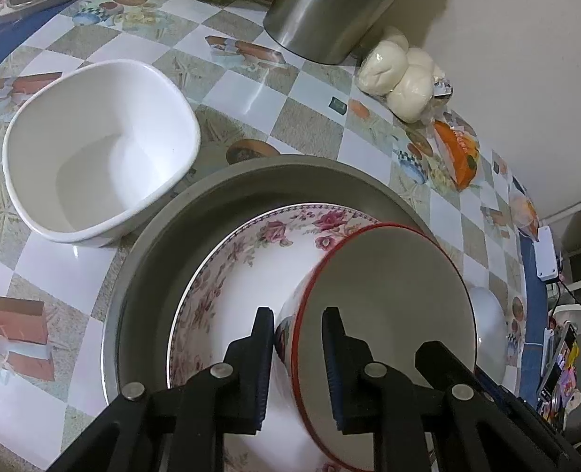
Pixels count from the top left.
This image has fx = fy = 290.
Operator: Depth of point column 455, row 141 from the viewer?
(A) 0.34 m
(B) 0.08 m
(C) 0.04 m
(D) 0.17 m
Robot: (A) 0.34 m
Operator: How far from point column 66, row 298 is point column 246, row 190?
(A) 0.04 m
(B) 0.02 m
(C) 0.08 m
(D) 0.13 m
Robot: (D) 0.13 m
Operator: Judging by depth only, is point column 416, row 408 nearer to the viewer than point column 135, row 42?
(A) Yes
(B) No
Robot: (A) Yes
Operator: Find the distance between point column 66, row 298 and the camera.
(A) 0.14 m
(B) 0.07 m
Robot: (A) 0.14 m
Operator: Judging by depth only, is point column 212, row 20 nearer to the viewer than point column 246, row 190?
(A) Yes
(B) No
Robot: (B) No
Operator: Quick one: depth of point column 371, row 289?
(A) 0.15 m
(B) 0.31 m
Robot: (A) 0.15 m
